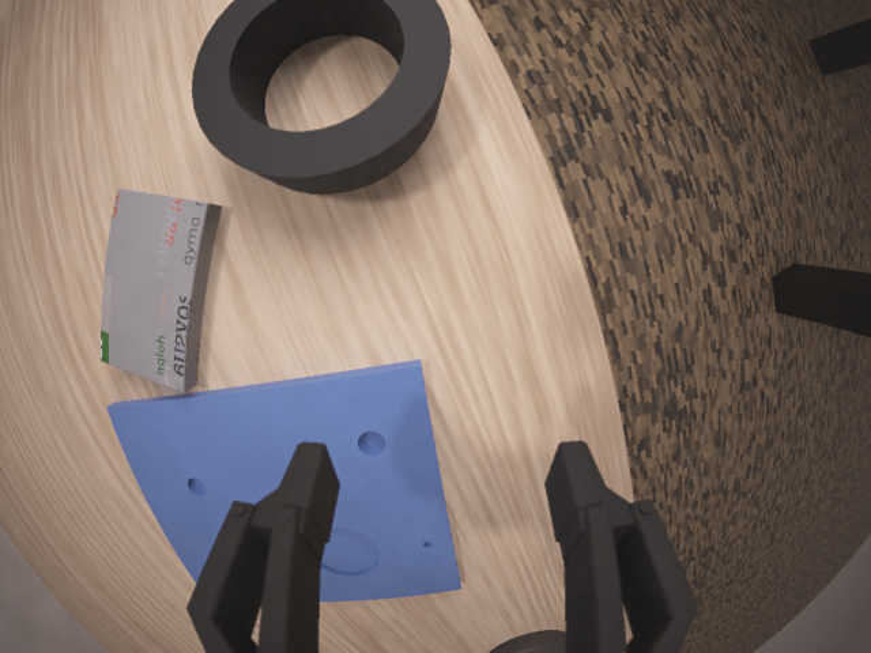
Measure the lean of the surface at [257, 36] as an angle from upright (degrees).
0°.

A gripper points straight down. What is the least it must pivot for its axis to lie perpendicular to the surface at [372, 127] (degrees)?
0°.

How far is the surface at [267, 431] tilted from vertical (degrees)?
90°.

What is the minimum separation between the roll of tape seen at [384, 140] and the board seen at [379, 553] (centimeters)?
9.2 cm.

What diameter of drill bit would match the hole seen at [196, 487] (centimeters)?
1.4 cm.

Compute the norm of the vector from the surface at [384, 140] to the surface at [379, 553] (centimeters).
23.3 cm.

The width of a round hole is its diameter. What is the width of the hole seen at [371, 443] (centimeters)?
1.5 cm.

